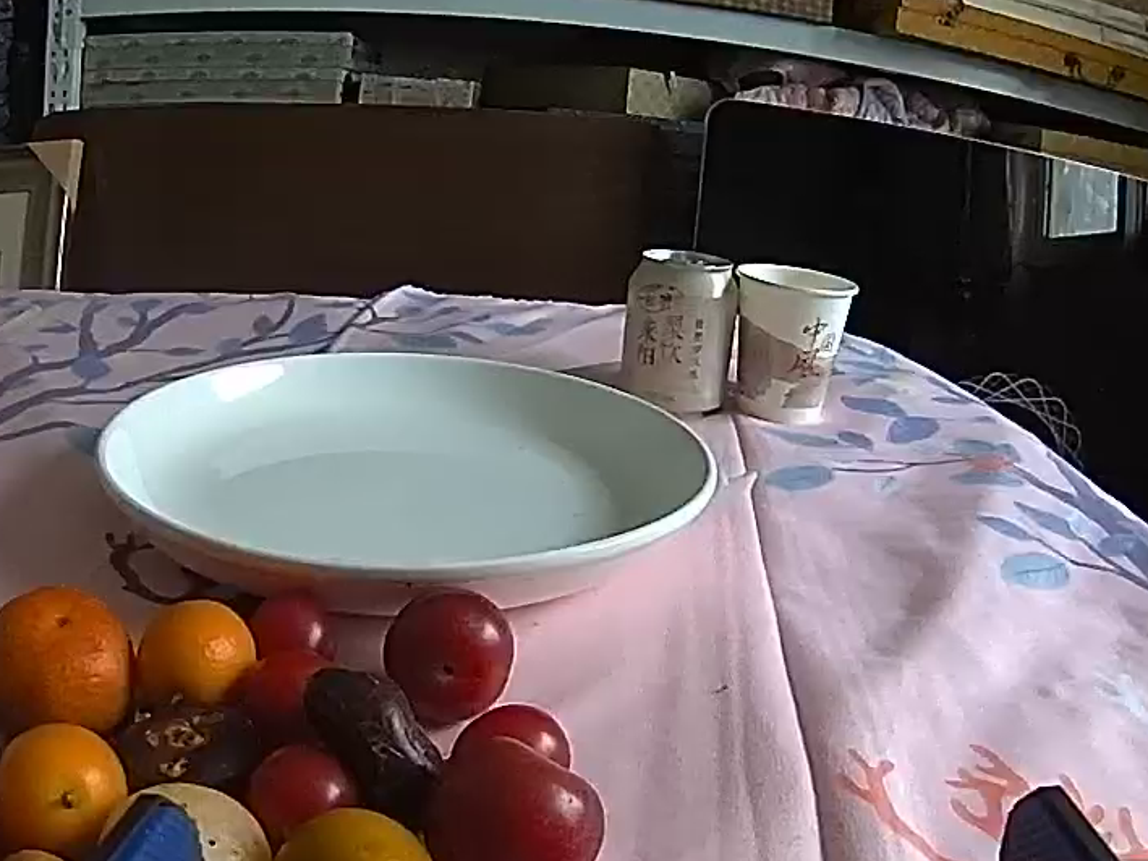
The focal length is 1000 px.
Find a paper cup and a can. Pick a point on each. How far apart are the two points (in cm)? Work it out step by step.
Paper cup: at (792, 311), depth: about 54.7 cm
Can: at (676, 356), depth: about 56.1 cm
Gap in the image plane: about 7.0 cm
Depth gap = 56.1 - 54.7 = 1.4 cm
Straight-line distance = sqrt(gap in the image plane^2 + depth gap^2) = sqrt(7.0^2 + 1.4^2) = 7.1 cm
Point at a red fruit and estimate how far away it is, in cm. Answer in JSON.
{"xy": [514, 822], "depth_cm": 20.8}
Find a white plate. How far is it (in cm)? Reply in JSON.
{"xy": [369, 479], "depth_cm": 42.9}
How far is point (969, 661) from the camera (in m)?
0.340
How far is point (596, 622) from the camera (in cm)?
35.2
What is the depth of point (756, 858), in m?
0.241
